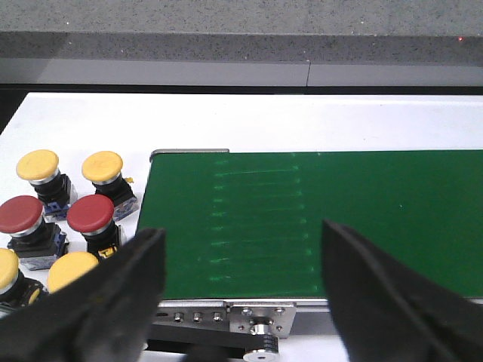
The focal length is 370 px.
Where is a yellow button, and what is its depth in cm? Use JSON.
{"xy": [39, 164], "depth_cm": 35.6}
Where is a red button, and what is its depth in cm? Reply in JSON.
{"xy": [20, 211], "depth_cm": 31.7}
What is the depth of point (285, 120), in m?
0.504
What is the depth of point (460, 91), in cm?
54.0
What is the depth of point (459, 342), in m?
0.062
